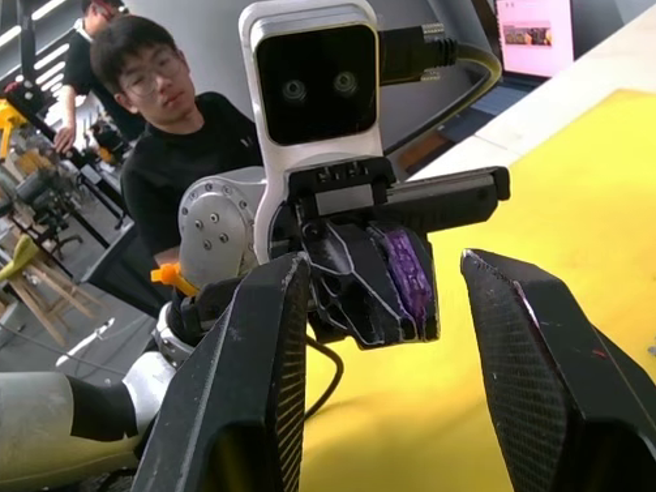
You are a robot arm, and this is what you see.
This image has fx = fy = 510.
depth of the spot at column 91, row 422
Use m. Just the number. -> 0.347
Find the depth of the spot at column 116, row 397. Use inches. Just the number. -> 14.7
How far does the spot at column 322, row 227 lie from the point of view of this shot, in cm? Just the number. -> 17.9
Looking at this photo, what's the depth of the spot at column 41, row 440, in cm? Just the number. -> 31.9
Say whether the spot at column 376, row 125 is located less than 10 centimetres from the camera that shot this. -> No
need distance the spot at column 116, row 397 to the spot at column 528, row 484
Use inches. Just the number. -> 14.1
